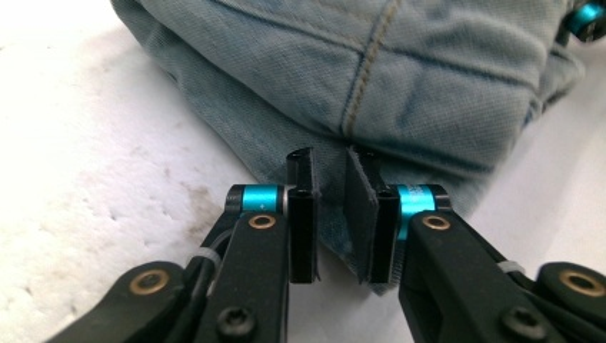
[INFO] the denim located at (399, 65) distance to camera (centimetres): 8
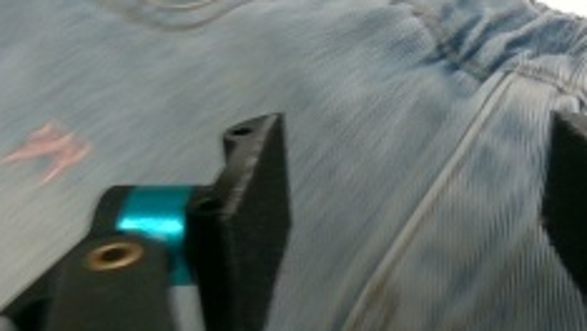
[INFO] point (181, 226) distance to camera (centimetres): 8
